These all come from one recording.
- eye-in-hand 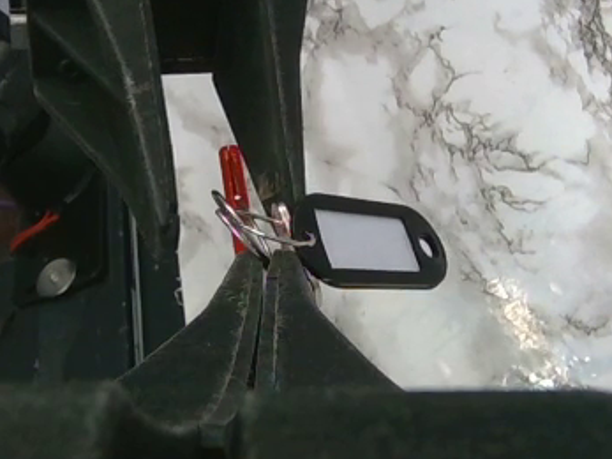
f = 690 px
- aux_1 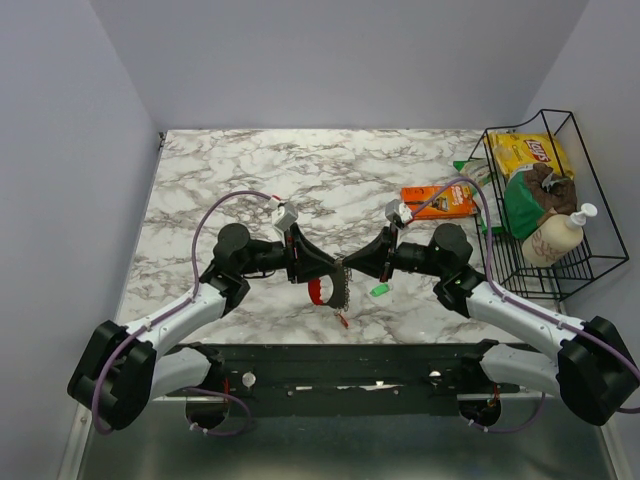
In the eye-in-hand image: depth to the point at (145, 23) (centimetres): 15.0
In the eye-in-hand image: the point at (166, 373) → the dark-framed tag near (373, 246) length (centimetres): 7.9
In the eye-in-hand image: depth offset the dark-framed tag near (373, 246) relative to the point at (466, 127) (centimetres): -27.5
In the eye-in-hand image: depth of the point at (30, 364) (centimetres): 43.9
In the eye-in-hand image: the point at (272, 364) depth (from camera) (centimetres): 8.8
